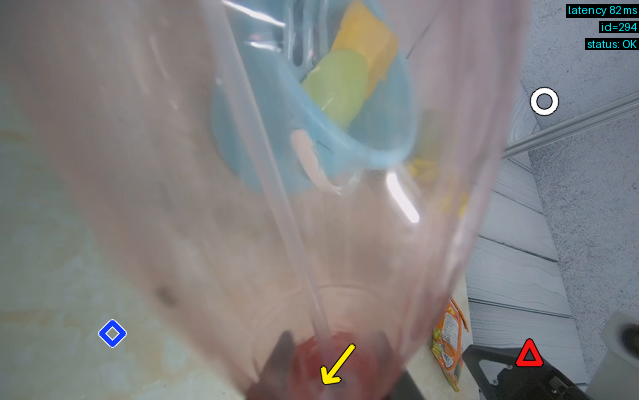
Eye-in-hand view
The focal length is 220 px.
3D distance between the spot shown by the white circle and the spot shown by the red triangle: 67.0 centimetres.
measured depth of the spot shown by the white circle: 58.5 centimetres.
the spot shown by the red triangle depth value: 20.1 centimetres.
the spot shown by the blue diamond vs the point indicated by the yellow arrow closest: The point indicated by the yellow arrow.
